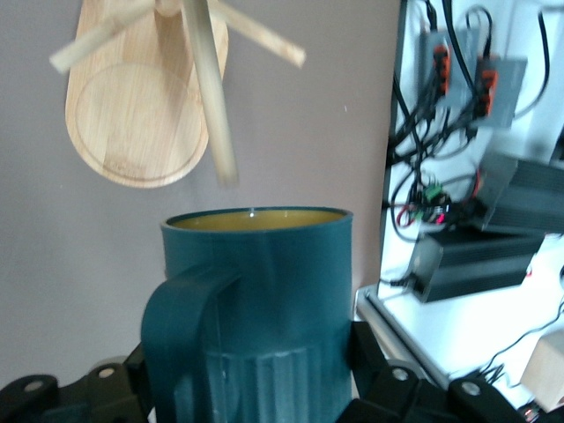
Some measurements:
1. For this image, determine the depth of the spot at pixel column 541, row 302. In inches, please. Tell me briefly.
That's 33.8 in.
2. what is distance of the spot at pixel column 14, row 345 to the camera
In inches, please. Tell me briefly.
Somewhere near 16.5 in.
3. Check whether the distance from the camera to the spot at pixel column 295, row 268 is below 3 in.
no
